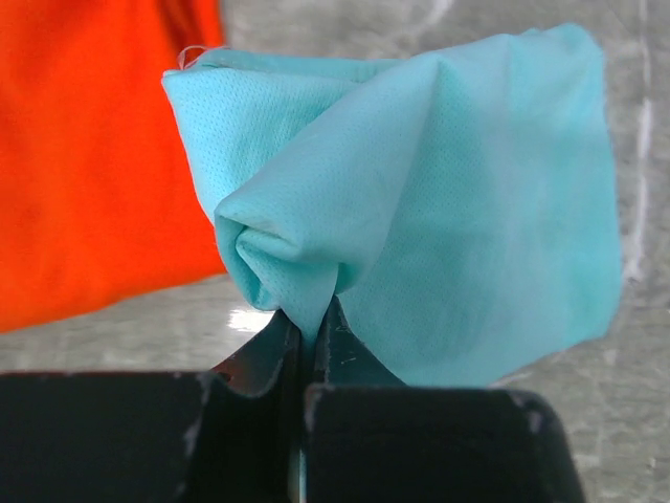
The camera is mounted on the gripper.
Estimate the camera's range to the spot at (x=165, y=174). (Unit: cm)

22.4 cm

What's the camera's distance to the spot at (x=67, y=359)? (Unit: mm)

291 mm

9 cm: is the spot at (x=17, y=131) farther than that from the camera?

yes

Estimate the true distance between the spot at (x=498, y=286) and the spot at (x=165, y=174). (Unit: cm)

18.3 cm

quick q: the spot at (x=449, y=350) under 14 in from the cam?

yes

